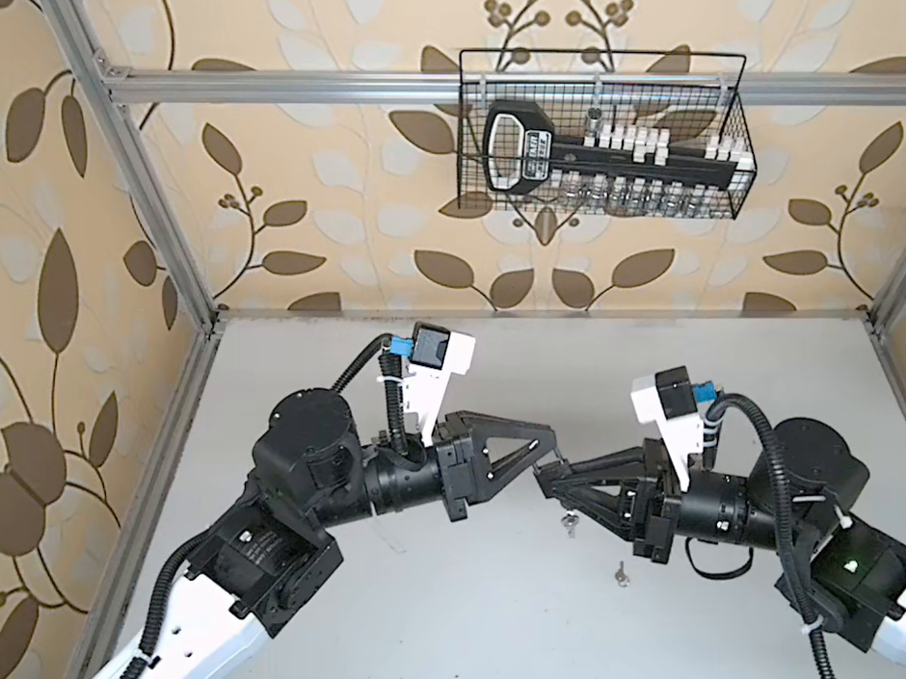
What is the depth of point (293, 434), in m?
0.478
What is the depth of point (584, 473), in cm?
58.6
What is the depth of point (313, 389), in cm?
50.2
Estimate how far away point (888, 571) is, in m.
0.520
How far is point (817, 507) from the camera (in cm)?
50.6
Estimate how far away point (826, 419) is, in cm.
109.0
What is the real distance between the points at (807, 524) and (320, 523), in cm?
35.7
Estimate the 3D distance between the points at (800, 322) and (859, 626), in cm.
81.8
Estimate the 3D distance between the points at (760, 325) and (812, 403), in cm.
17.4
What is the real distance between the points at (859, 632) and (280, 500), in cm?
43.2
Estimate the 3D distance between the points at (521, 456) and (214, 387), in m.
0.748
